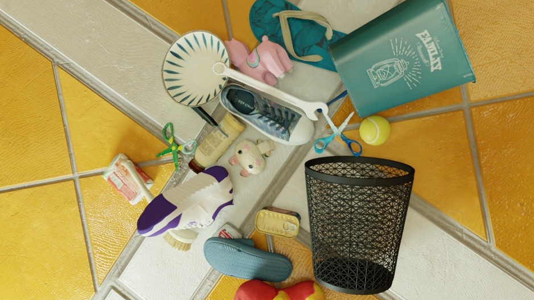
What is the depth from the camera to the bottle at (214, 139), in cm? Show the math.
Opposite edges: (237, 118), (192, 170)
Real size across the view ≈ 16.1 cm
Size in pixels = sqrt((237 - 192)^2 + (170 - 118)^2) = 69 px
Focal length ≈ 520 px
Distance from the camera = focal length * real size / size in pixels = 520 * 16.1 / 69 = 121.3 cm
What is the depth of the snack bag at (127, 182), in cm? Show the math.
Opposite edges: (111, 161), (151, 200)
Real size across the view ≈ 14.0 cm
Size in pixels = sqrt((151 - 111)^2 + (200 - 161)^2) = 56 px
Distance from the camera = focal length * real size / size in pixels = 520 * 14.0 / 56 = 130.0 cm
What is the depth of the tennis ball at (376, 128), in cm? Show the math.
Opposite edges: (358, 130), (390, 130)
Real size across the view ≈ 6.8 cm
Size in pixels = 390 - 358 = 32 px
Distance from the camera = focal length * real size / size in pixels = 520 * 6.8 / 32 = 110.5 cm
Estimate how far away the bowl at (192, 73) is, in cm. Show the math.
Opposite edges: (196, 30), (196, 106)
Real size across the view ≈ 17.6 cm
Size in pixels = 106 - 30 = 76 px
Distance from the camera = focal length * real size / size in pixels = 520 * 17.6 / 76 = 120.4 cm
